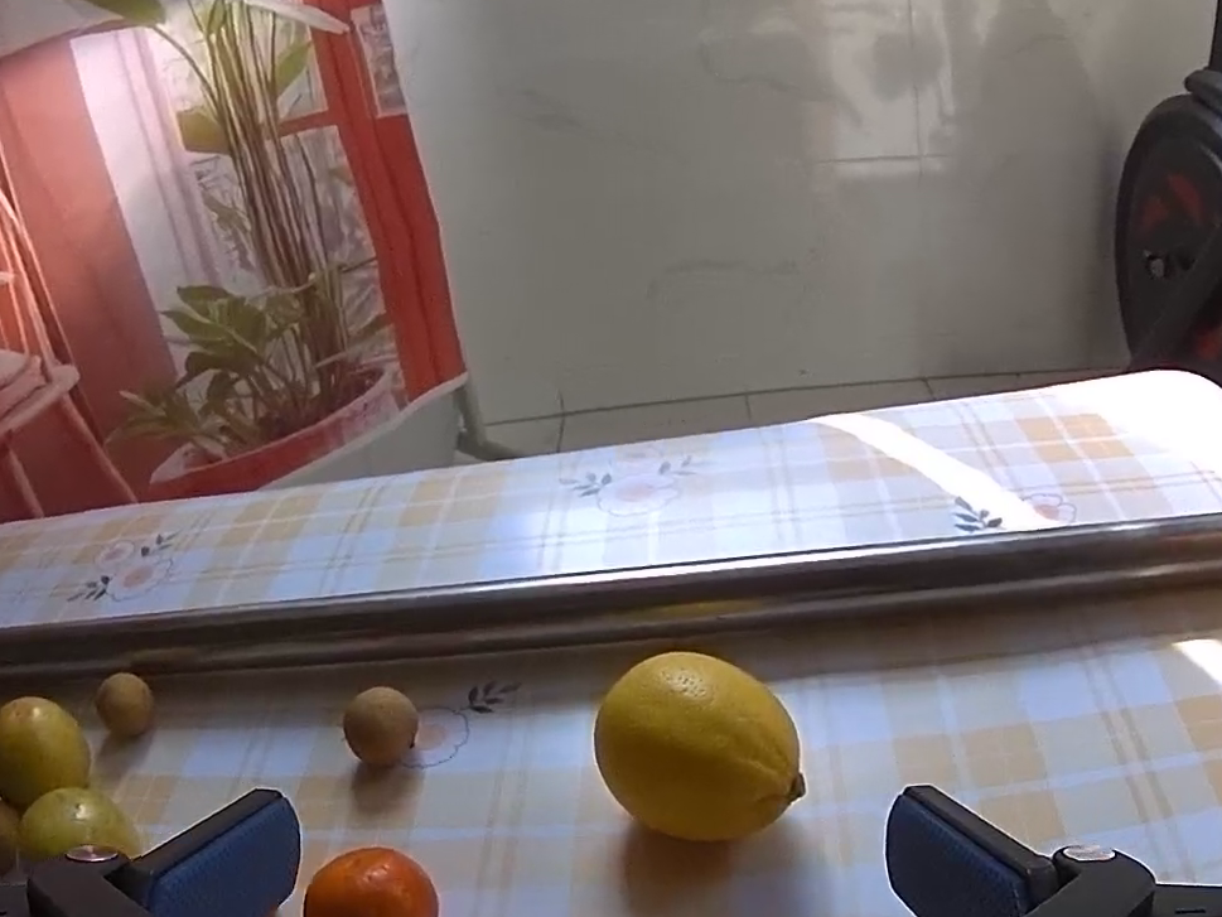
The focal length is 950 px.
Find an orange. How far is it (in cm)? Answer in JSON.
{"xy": [372, 903], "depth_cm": 25.1}
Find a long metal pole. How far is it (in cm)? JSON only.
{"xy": [1136, 555], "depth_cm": 31.6}
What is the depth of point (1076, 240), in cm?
126.1
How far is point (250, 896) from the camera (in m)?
0.11
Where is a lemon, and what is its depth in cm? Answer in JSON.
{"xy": [695, 743], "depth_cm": 25.4}
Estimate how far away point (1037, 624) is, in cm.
32.6
